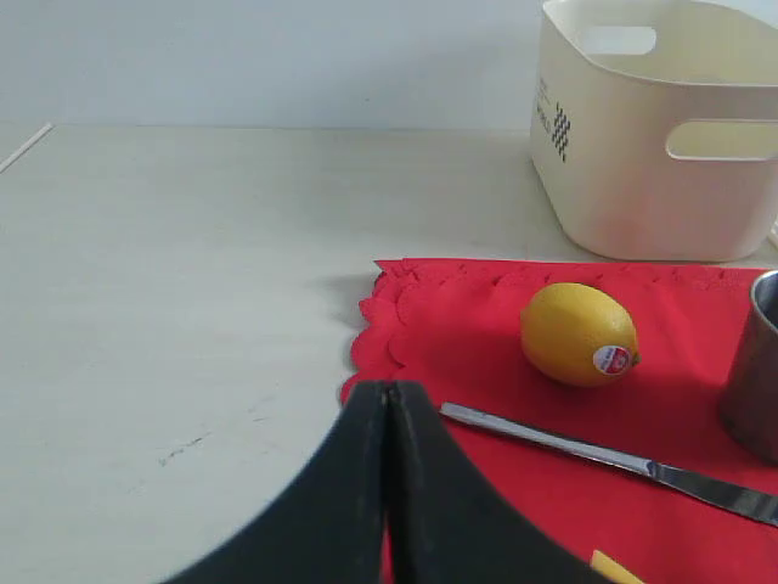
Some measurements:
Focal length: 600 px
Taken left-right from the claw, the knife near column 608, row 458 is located 4.4 inches to the right.
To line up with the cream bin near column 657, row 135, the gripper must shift right.
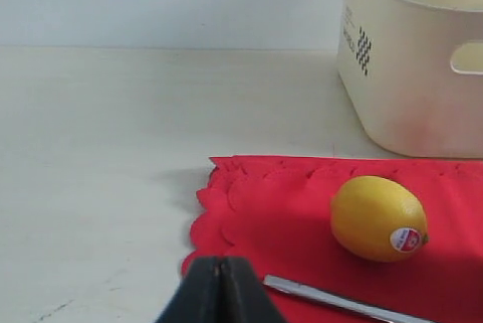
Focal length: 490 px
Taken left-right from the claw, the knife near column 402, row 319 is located 4.4 inches to the right.
